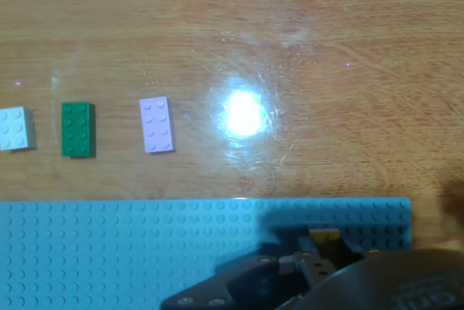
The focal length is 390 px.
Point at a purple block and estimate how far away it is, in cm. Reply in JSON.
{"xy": [154, 106], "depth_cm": 23.2}
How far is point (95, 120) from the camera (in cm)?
23.9
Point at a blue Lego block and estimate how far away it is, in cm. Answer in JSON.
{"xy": [76, 254], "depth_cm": 23.3}
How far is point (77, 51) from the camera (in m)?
0.24
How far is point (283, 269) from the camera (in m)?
0.13
